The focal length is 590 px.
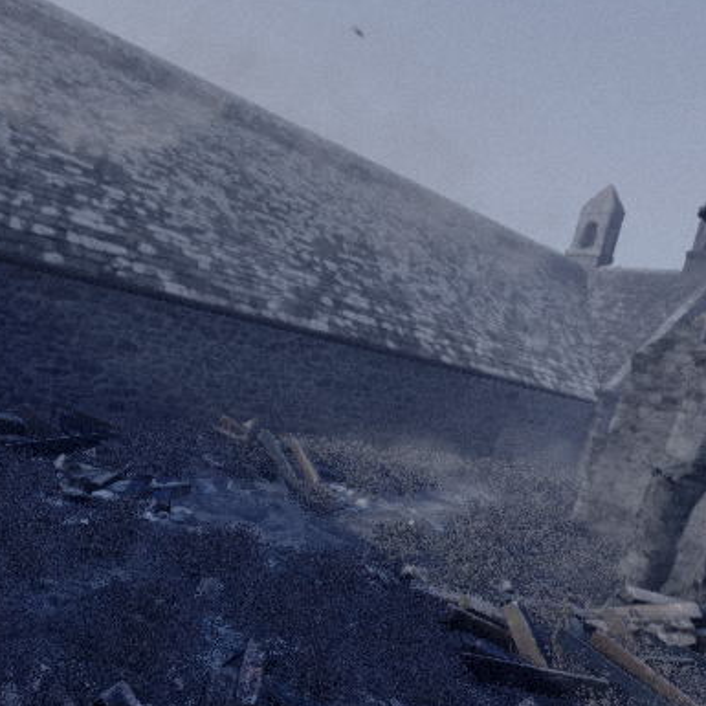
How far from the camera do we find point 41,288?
9961mm

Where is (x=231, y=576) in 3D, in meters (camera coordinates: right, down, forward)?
(-1.26, 2.32, 5.94)

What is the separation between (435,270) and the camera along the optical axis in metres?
19.1

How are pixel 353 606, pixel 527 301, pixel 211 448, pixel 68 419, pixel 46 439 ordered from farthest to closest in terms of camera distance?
pixel 527 301, pixel 211 448, pixel 68 419, pixel 46 439, pixel 353 606

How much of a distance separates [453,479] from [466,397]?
9.78 feet

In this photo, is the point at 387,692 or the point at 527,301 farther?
the point at 527,301

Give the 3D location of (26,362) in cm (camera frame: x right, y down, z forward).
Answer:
(-572, 16, 1002)

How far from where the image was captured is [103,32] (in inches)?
612

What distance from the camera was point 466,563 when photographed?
7687 millimetres

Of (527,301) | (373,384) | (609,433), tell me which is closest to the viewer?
(609,433)

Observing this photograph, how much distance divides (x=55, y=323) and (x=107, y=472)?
3429 mm

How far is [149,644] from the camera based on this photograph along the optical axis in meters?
4.42

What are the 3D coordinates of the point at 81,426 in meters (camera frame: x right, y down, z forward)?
(-4.31, 1.16, 9.07)

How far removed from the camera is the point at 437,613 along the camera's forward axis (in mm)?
6209

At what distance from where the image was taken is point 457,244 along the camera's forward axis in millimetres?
21687

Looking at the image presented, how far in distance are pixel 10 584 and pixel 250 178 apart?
13.1 m

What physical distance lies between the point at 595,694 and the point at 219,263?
10234 millimetres

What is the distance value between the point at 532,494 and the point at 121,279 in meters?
10.4

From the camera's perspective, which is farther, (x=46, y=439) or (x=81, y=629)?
(x=46, y=439)

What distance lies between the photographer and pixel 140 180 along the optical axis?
12.8 m

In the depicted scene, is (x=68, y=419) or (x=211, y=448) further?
(x=211, y=448)

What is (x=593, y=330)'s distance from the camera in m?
24.7

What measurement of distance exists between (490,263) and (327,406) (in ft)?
36.7
